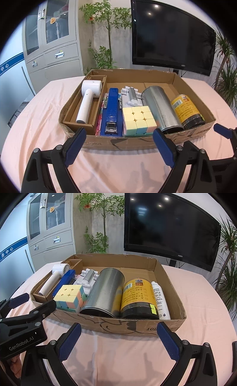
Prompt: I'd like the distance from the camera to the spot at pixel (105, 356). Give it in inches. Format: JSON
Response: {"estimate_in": 6.2}

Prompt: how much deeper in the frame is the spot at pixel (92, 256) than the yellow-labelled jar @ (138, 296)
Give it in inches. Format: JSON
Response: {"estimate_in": 10.2}

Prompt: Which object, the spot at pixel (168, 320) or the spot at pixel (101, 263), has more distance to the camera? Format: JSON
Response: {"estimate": "spot at pixel (101, 263)"}

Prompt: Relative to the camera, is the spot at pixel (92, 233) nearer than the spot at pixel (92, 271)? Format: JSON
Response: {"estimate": false}

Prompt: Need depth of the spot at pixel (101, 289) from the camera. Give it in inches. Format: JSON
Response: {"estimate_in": 7.6}

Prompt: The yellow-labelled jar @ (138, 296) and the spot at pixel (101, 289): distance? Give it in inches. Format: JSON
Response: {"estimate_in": 3.1}

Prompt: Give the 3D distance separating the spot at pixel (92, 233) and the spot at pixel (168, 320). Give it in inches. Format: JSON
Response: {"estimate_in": 45.4}

